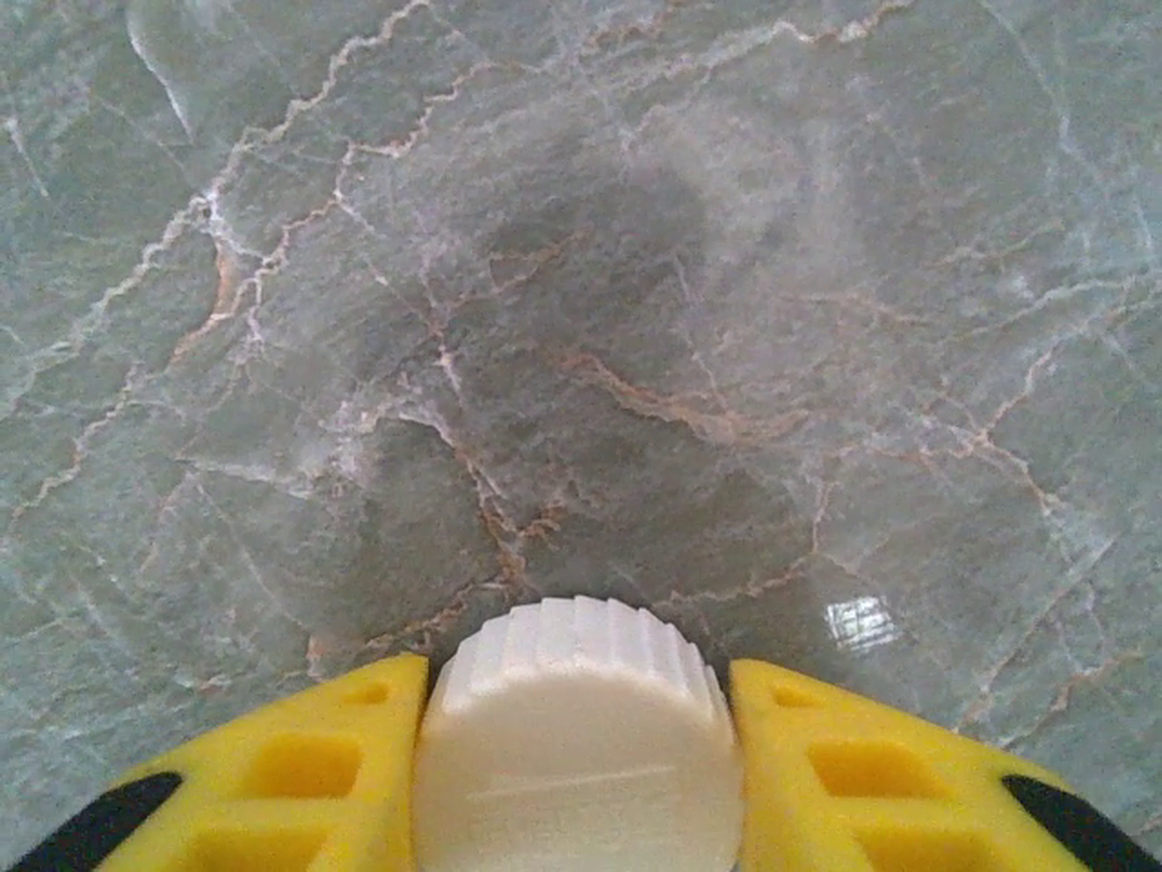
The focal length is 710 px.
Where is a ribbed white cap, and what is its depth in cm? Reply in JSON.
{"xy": [576, 736], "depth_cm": 7.8}
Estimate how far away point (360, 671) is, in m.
0.084
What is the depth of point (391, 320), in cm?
8.5
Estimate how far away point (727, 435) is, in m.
0.089
